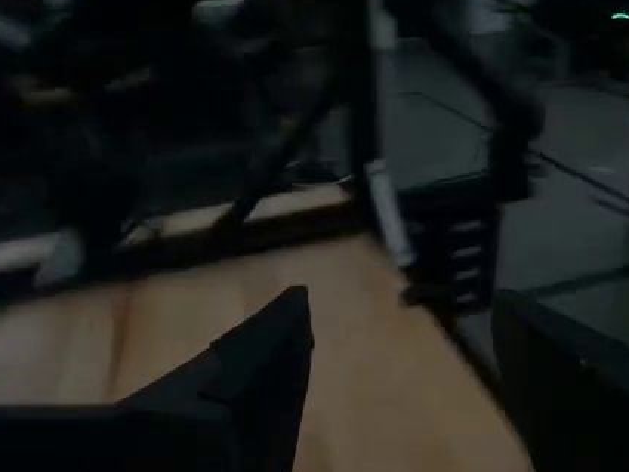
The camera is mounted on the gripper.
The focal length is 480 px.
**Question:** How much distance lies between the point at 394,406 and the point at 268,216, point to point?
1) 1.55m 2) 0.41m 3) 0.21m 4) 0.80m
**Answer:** 2

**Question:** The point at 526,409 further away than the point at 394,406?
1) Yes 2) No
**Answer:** 2

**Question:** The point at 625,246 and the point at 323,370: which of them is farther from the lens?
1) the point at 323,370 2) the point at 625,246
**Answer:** 2

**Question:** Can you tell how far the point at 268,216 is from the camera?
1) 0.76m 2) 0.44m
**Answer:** 1

